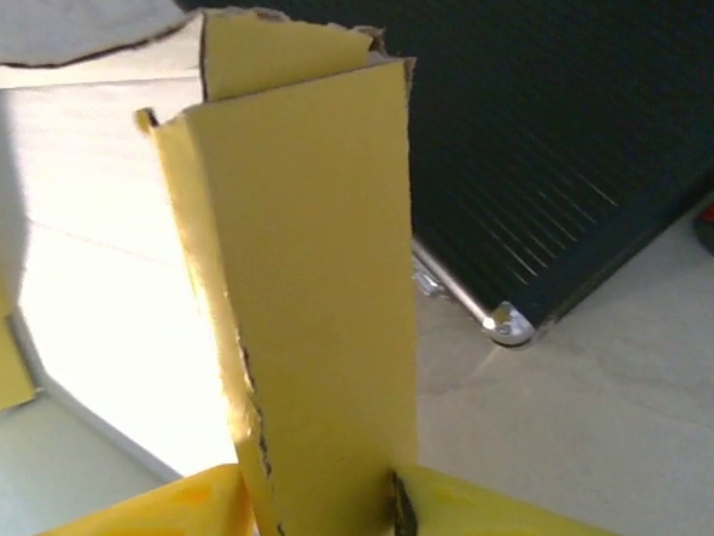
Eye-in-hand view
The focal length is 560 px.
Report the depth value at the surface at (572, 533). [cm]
7
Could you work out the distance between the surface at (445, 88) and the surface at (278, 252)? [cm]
21
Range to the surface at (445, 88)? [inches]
10
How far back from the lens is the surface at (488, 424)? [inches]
11
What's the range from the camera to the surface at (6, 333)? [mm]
218
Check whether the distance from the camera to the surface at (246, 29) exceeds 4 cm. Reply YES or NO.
YES
